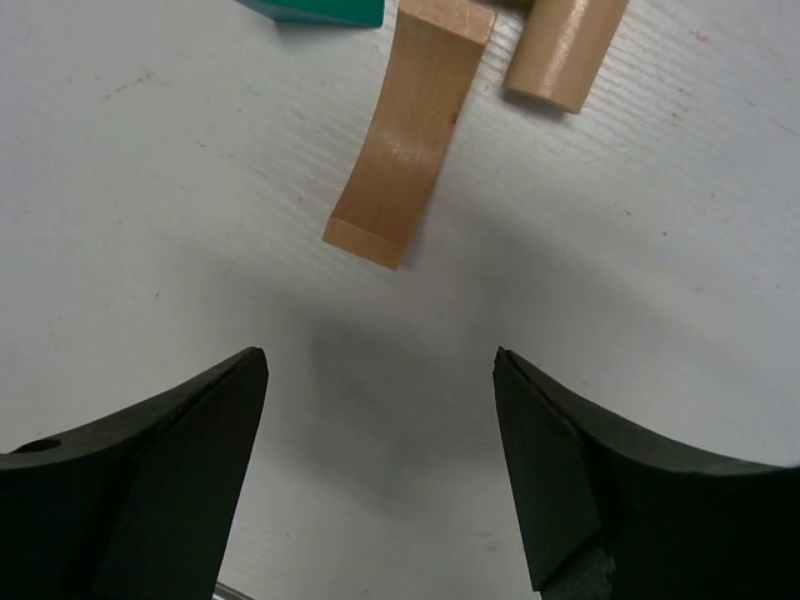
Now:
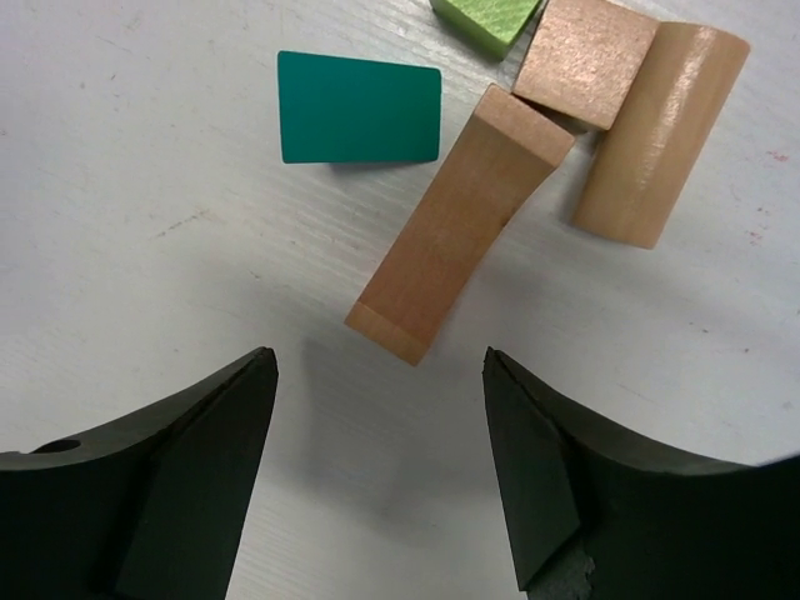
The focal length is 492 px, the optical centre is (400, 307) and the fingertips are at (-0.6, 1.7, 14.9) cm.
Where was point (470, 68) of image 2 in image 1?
out of view
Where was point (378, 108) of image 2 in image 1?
out of view
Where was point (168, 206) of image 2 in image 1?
[113, 67]
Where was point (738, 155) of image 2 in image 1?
[663, 33]
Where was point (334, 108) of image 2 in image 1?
out of view
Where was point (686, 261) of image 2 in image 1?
[614, 141]
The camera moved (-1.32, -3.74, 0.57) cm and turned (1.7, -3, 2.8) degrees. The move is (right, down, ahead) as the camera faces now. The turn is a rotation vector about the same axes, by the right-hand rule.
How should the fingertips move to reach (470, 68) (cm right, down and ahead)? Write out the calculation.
In image 1: out of view, so can't triangulate
Depth: about 13.7 cm
Right of the camera = (x - centre x) * depth / focal length = (470 - 400) * 13.7 / 492 = 1.9 cm
Down from the camera = (y - centre y) * depth / focal length = (68 - 307) * 13.7 / 492 = -6.7 cm
Offset = (right, down, depth) - fingertips = (1.9, -6.7, 13.7) - (-0.6, 1.7, 14.9) = (2.5, -8.4, -1.2) cm
Is that point where the fingertips would close? no
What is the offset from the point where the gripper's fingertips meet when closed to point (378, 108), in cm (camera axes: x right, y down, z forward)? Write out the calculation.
In image 1: out of view, so can't triangulate
Depth: about 13.6 cm
Right of the camera = (x - centre x) * depth / focal length = (378 - 400) * 13.6 / 492 = -0.6 cm
Down from the camera = (y - centre y) * depth / focal length = (108 - 307) * 13.6 / 492 = -5.5 cm
Offset = (right, down, depth) - fingertips = (-0.6, -5.5, 13.6) - (-0.6, 1.7, 14.9) = (0.0, -7.2, -1.3) cm
Is that point where the fingertips would close? no
